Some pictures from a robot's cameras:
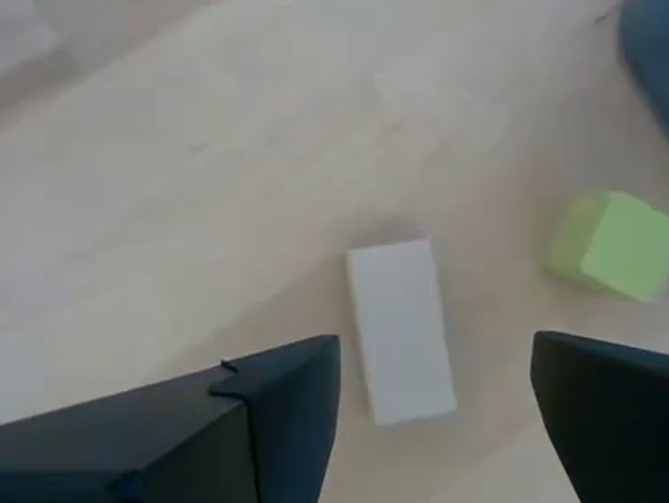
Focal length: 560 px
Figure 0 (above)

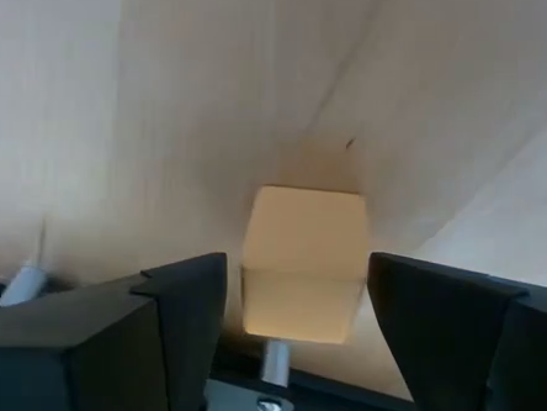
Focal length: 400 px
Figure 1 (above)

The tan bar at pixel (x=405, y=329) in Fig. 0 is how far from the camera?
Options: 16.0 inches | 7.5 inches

7.5 inches

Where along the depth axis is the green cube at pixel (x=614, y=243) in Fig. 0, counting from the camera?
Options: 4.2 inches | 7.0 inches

7.0 inches

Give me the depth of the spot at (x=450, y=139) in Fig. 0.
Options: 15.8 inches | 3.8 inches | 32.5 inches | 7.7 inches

7.7 inches

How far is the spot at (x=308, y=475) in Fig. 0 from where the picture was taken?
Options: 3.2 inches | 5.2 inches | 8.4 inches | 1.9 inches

3.2 inches

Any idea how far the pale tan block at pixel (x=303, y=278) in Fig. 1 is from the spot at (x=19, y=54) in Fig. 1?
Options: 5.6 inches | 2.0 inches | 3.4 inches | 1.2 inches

3.4 inches

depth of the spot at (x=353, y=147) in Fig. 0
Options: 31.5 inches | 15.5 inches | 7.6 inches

7.6 inches

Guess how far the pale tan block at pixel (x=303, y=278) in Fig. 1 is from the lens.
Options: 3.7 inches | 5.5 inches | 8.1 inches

3.7 inches

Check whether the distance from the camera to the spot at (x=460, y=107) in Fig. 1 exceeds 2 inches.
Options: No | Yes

Yes

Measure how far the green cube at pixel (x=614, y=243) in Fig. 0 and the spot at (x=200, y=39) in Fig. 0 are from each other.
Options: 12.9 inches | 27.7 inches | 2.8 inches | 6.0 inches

6.0 inches

